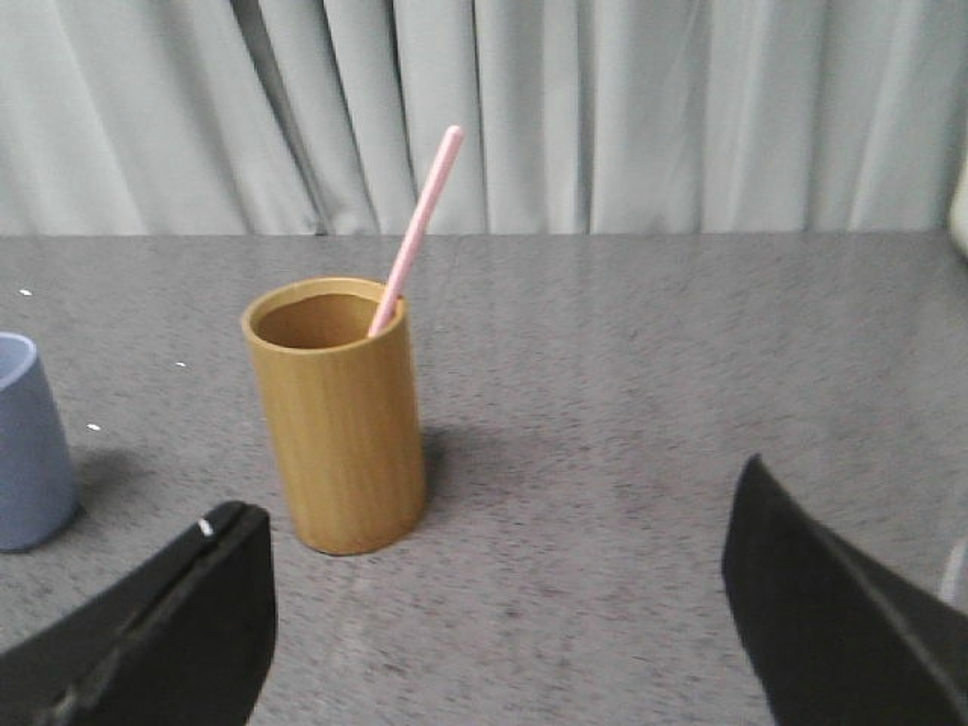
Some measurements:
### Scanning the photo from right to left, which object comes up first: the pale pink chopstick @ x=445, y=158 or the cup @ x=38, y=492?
the pale pink chopstick

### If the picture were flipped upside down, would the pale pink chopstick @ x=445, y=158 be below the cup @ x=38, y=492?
yes

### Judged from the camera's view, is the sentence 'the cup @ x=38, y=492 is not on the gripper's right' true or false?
true

